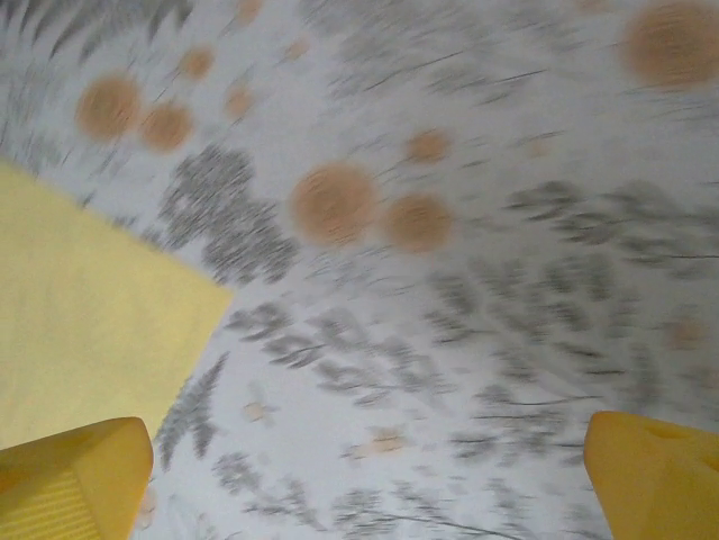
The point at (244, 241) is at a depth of 22 centimetres.
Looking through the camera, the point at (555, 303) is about 19 centimetres away.
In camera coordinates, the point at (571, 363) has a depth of 18 centimetres.
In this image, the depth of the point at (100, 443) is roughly 8 centimetres.
